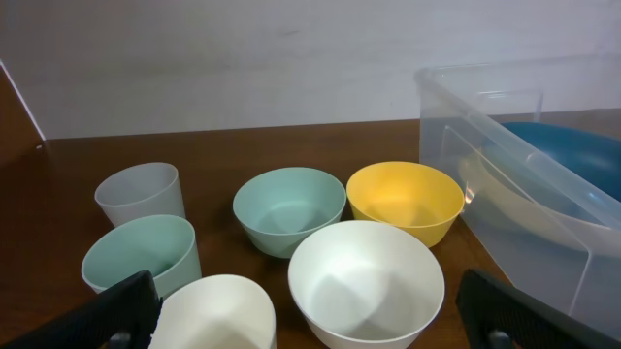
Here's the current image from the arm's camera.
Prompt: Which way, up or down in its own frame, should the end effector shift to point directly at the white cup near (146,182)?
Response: down

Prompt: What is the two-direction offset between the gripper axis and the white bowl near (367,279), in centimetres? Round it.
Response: 5 centimetres to the right, 14 centimetres down

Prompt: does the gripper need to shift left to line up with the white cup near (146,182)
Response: yes

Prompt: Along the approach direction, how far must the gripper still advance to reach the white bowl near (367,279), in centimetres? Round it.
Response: approximately 14 centimetres

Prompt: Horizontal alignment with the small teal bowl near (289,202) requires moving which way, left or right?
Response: left

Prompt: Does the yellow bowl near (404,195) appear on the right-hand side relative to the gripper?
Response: yes

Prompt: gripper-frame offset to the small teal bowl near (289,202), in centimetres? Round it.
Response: 3 centimetres to the left, 13 centimetres down, 27 centimetres forward

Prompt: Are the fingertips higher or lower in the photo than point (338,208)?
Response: lower

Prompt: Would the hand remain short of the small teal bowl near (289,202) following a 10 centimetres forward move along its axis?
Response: yes

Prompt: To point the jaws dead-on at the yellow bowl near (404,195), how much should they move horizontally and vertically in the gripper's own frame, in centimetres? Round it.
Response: 11 centimetres to the right, 12 centimetres down

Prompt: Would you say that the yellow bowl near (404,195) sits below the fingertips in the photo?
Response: no

